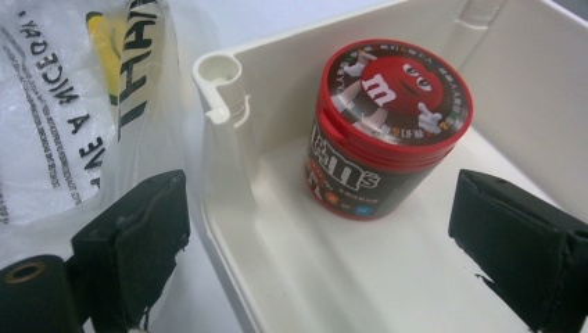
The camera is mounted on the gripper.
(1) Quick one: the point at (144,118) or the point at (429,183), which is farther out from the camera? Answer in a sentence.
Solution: Ranking the point at (429,183) and the point at (144,118) by depth, the farther comes out as the point at (429,183).
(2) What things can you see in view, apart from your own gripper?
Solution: An M&M's container, a white bin and a plastic bag
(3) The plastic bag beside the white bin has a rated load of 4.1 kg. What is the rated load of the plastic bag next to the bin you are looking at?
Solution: The plastic bag has a rated load of 4.1 kg.
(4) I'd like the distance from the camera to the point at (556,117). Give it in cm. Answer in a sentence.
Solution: The depth of the point at (556,117) is 18 centimetres.
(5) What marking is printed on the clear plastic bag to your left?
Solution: Black lettering
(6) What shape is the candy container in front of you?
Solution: It is a short cylinder with a round lid.
